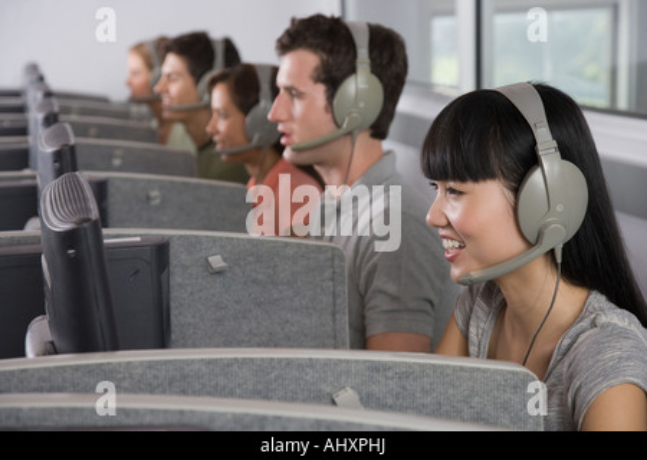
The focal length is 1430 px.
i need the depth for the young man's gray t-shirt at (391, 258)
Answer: roughly 8.0 ft
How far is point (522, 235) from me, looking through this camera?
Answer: roughly 6.5 ft
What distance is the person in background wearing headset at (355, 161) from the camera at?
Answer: roughly 8.9 ft
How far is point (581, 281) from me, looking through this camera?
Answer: roughly 6.5 ft
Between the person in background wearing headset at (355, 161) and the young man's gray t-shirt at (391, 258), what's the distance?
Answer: roughly 1.1 ft
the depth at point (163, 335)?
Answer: roughly 6.5 ft
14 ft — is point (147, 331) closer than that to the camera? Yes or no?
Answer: yes
